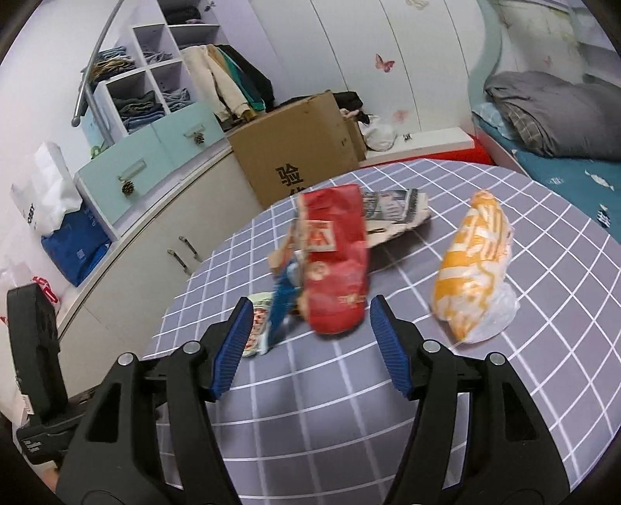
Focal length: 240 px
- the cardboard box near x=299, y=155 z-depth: 94.7 centimetres
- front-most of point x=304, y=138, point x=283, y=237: Point x=283, y=237
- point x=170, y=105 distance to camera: 83.7 centimetres
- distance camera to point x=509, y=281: 14.4 centimetres
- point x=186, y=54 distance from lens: 84.3 centimetres
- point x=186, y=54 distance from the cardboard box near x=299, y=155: 88.6 centimetres
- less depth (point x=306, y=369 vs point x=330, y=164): Point x=306, y=369
